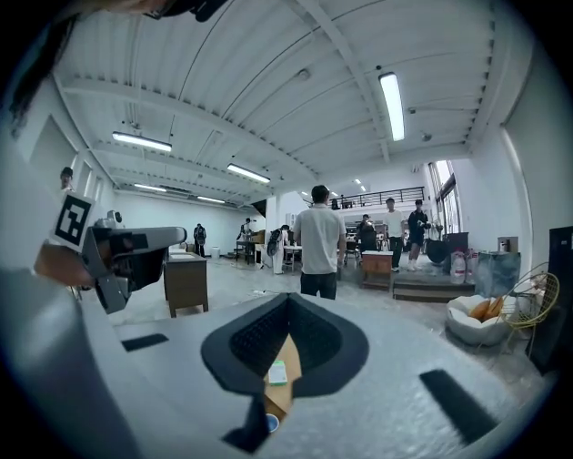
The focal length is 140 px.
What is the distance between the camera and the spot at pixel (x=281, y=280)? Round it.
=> 324 cm.
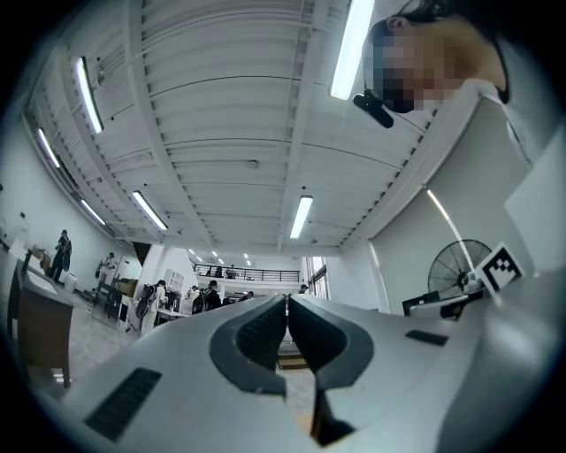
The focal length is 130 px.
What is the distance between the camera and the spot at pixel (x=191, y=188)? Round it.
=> 206 cm.
